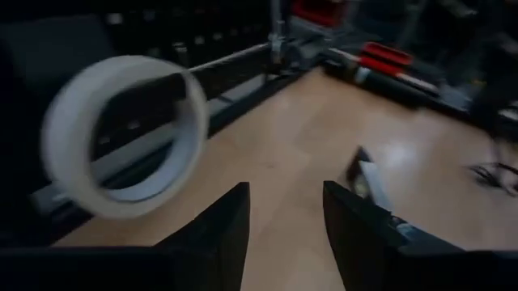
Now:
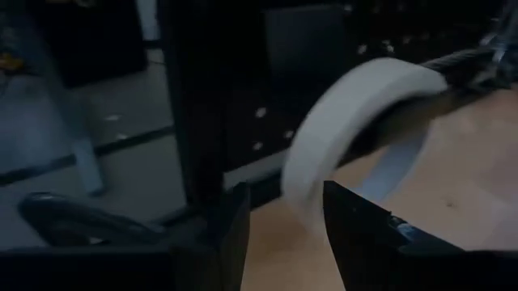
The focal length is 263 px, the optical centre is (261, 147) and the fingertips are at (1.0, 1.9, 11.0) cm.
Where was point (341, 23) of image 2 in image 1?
[102, 31]
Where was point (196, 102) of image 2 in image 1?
out of view
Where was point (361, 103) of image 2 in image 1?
[86, 95]
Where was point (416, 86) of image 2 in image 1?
[146, 74]
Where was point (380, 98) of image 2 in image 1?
[109, 87]
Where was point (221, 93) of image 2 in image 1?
out of view
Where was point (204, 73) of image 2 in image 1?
out of view
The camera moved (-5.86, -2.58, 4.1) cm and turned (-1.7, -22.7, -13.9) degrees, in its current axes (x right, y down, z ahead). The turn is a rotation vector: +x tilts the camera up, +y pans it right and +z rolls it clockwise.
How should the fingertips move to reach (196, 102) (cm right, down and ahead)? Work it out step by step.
In image 1: out of view, so can't triangulate
Depth by eye ≈ 14.9 cm
Right of the camera = (x - centre x) × depth / focal length = (196 - 261) × 14.9 / 263 = -3.7 cm
Down from the camera = (y - centre y) × depth / focal length = (102 - 147) × 14.9 / 263 = -2.5 cm
From the fingertips = (right, down, depth) - fingertips = (-3.7, -2.5, 14.9) - (1.0, 1.9, 11.0) = (-4.7, -4.4, 3.9) cm
Between the fingers? no
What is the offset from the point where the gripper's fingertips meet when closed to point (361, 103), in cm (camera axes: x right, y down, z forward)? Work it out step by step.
In image 1: (86, 95)
Lens distortion: small
With the camera's turn undone = (86, 95) rotated by (1.7, 22.7, 13.9) degrees = (224, 71)
Disparity in x = 224 - 361 = -137 px
Pixels from centre = 224 - 261 = -37 px
Depth = (focal length × move right - pixels from centre × move ahead) / disparity = (263 × (-5.86) - (-37) × 4.1) / (-137) = (-1541.18 - (-151.7)) / (-137) = -1389.48 / (-137) = 10.1 cm
Right of the camera = (x - centre x) × depth / focal length = (361 - 261) × 10.1 / 263 = 3.8 cm
Down from the camera = (y - centre y) × depth / focal length = (103 - 147) × 10.1 / 263 = -1.7 cm
From the fingertips = (right, down, depth) - fingertips = (3.8, -1.7, 10.1) - (1.0, 1.9, 11.0) = (2.8, -3.6, -0.9) cm
Between the fingers? no
